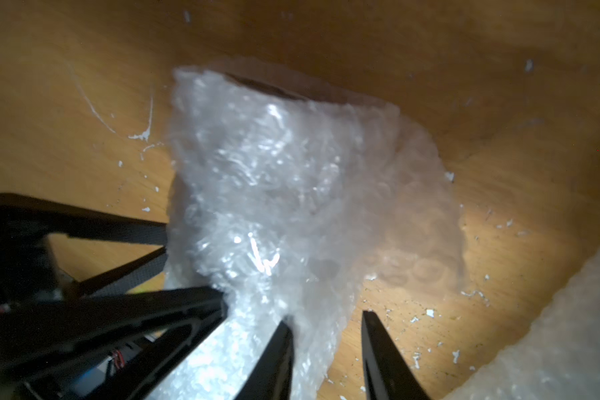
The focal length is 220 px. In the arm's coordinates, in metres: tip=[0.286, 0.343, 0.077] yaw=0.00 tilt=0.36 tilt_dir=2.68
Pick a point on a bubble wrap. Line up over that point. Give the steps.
Bubble wrap: at (577, 356)
Where the gripper would land: (355, 245)
Gap right in the picture ≈ 0.094 m
Gap up in the picture ≈ -0.001 m
Picture right, in the arm's axes = (cos(yaw), sin(yaw)) = (cos(0.00), sin(0.00)) = (1.000, 0.000)
Picture up, in the arm's axes = (-sin(yaw), cos(yaw)) = (0.000, 1.000)
Move = gap right × picture right + gap up × picture up = 0.094 × (1.000, 0.000) + (-0.001) × (0.000, 1.000) = (0.094, -0.001) m
New position = tip + move = (0.286, 0.343) + (0.094, -0.001) = (0.380, 0.342) m
Distance to move = √(0.094² + (-0.001)²) = 0.094 m
Lined up before moving (within 0.02 m)? 0.094 ≥ 0.02, so no
